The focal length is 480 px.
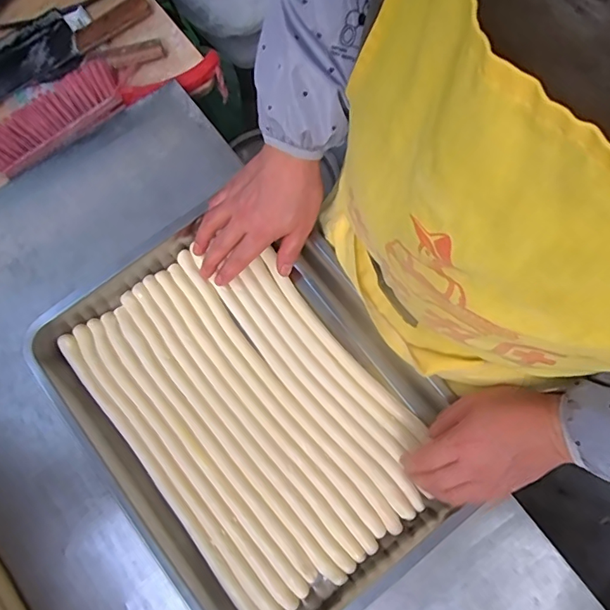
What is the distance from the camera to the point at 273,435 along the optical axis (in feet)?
1.726

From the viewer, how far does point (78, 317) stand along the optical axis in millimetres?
529

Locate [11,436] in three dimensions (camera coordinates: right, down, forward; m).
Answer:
(-0.327, 0.147, 0.504)

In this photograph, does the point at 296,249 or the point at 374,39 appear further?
the point at 296,249

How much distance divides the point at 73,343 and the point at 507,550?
0.526 meters

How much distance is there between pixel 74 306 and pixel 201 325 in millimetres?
142

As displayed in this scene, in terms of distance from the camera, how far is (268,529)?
489mm

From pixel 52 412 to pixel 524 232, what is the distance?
499 millimetres

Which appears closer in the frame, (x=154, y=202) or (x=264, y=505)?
(x=264, y=505)

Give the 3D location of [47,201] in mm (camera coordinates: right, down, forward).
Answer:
(-324, -130, 589)

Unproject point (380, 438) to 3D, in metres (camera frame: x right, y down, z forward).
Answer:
(0.082, 0.148, 0.523)

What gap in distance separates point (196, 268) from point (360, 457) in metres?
0.283

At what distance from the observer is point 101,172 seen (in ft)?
1.992

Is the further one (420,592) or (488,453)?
(420,592)

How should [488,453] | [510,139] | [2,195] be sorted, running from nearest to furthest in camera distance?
[510,139] < [488,453] < [2,195]

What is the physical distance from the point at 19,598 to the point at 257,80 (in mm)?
582

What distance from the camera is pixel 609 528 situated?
1.227 meters

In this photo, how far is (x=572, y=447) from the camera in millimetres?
394

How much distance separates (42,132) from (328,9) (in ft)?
1.420

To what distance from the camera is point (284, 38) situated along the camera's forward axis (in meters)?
0.422

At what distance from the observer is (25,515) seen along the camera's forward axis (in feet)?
1.593

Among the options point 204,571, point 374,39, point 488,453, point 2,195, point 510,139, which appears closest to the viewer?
point 510,139

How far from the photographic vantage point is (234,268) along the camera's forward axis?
0.525m
